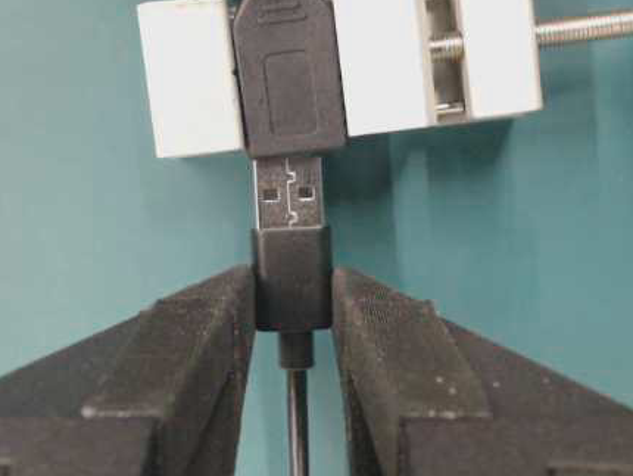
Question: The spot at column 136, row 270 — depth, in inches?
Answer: 7.6 inches

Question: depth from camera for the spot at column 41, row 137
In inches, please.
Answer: 7.7 inches

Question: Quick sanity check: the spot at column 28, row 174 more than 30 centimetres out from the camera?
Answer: no

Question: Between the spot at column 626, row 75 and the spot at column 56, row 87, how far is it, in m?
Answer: 0.113 metres

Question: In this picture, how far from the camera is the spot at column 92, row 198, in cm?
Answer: 19.5 centimetres

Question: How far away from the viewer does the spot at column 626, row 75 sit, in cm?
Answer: 19.0 centimetres

